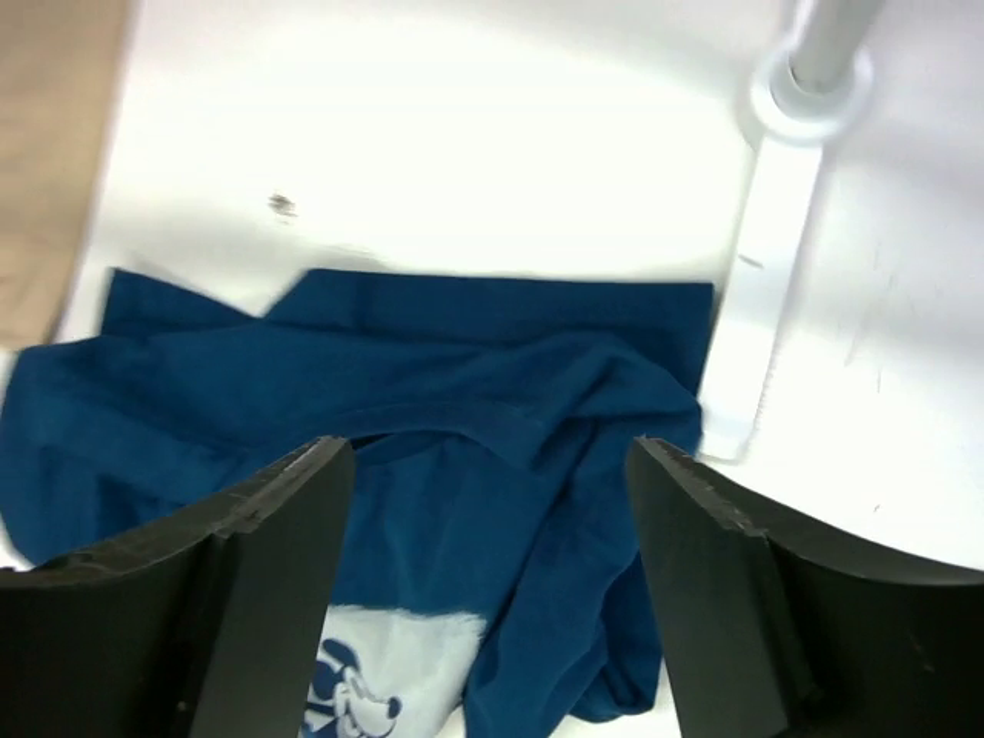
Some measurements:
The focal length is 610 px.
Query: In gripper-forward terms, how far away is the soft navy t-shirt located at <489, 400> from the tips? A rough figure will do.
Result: That'd be 0.12 m.
